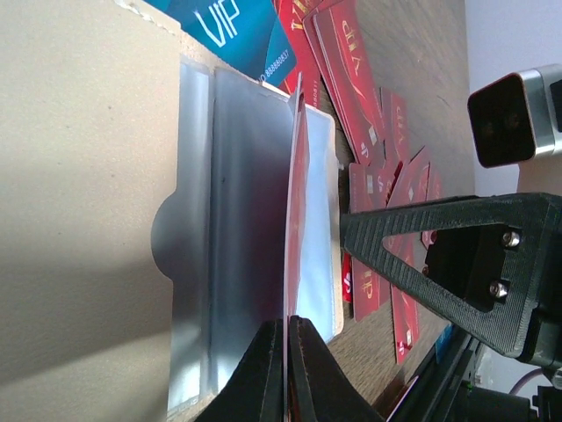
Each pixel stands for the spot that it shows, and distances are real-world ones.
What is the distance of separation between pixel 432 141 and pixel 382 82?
13.5cm

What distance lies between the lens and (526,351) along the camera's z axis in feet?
0.43

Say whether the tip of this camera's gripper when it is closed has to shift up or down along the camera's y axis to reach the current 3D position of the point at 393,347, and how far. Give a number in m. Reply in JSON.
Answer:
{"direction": "down", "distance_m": 0.057}

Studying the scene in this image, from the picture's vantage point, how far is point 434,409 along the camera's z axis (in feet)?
1.00

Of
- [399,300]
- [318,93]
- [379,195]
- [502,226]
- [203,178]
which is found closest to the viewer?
[203,178]

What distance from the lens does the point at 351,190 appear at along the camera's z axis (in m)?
0.18

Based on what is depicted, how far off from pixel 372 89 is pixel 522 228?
123mm

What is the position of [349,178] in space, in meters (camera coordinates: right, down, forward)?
(0.035, -0.019, 0.182)

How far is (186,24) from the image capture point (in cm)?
10.1

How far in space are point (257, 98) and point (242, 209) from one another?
0.117ft

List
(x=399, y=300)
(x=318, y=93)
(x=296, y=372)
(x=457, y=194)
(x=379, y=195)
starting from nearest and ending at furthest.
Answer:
1. (x=296, y=372)
2. (x=318, y=93)
3. (x=379, y=195)
4. (x=399, y=300)
5. (x=457, y=194)

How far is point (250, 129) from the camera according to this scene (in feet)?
0.35

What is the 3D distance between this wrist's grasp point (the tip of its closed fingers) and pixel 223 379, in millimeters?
25

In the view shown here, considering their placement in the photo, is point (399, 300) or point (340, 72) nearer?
point (340, 72)

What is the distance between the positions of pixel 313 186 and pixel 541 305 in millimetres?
100

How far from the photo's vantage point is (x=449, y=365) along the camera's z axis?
0.37 m

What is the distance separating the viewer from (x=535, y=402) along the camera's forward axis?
1.075 feet

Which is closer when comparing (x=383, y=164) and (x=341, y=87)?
(x=341, y=87)

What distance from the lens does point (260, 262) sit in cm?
10.7

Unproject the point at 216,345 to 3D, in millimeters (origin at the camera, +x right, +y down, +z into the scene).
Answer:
(-20, 38, 99)

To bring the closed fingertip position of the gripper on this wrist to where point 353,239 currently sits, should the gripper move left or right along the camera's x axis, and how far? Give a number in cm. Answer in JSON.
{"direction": "right", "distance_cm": 2.9}

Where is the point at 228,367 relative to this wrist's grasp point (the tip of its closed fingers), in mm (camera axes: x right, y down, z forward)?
(-17, 11, 6)

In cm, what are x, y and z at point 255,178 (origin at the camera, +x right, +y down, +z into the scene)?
(-0.9, -1.1, 10.7)

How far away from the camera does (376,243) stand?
5.73 inches

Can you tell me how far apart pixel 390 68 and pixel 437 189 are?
151mm

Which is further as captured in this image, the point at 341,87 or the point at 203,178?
the point at 341,87

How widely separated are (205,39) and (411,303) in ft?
0.77
